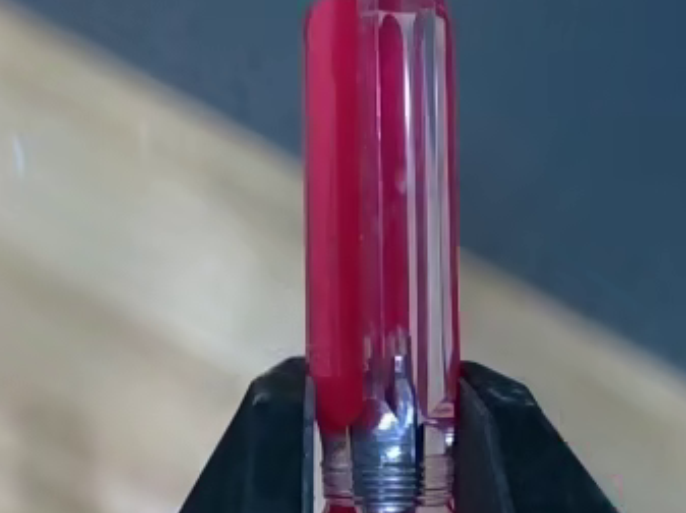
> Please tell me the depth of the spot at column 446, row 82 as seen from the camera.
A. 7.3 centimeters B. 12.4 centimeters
B
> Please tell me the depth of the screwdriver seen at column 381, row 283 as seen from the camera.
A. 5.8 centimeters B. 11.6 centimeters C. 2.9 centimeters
B
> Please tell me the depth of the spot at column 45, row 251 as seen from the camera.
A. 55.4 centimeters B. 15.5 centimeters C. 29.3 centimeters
C
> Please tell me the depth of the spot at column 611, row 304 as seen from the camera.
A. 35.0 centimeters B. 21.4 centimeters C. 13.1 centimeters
A
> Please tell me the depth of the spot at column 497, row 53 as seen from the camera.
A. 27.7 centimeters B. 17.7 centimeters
A
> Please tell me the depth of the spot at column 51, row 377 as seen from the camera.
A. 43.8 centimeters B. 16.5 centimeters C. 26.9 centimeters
C
